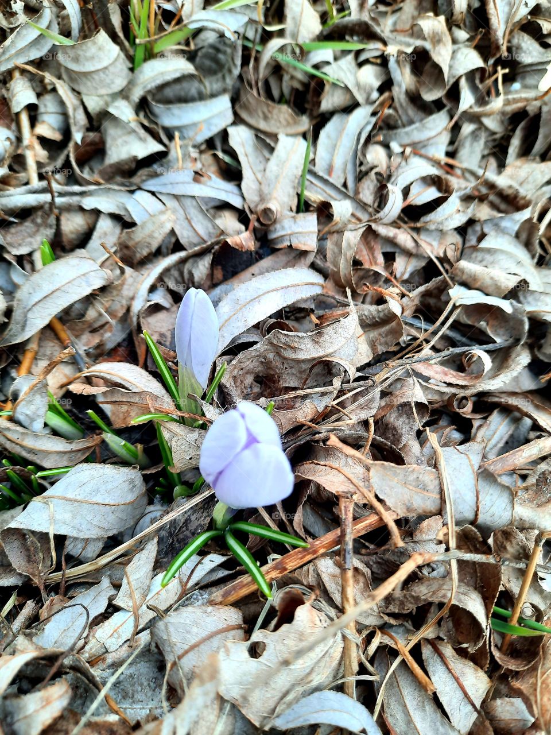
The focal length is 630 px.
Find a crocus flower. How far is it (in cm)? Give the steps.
Position in the image: (196, 341)
Endpoints: (185, 399), (198, 289)
Size in the image = √((198 − 185)² + (399 − 289)²) = 111 px
Real size ≈ 4.2 cm
Distance from the camera = focal length × real size / size in the image = 630 × 4.2 / 111 = 23.8 cm
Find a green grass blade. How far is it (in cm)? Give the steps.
Position in the image: (267, 533)
Endpoints: (231, 523), (307, 544)
Size in the image = √((307 − 231)² + (544 − 523)²) = 79 px
Real size ≈ 2.9 cm
Distance from the camera = focal length × real size / size in the image = 630 × 2.9 / 79 = 23.1 cm
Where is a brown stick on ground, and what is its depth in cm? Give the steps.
Position in the image: (348, 592)
Endpoints: (343, 495), (352, 698)
Size in the image = √((352 − 343)² + (698 − 495)²) = 203 px
Real size ≈ 6.8 cm
Distance from the camera = focal length × real size / size in the image = 630 × 6.8 / 203 = 21.1 cm
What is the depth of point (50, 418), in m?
0.268
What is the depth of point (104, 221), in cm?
32.0
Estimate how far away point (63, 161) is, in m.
0.329
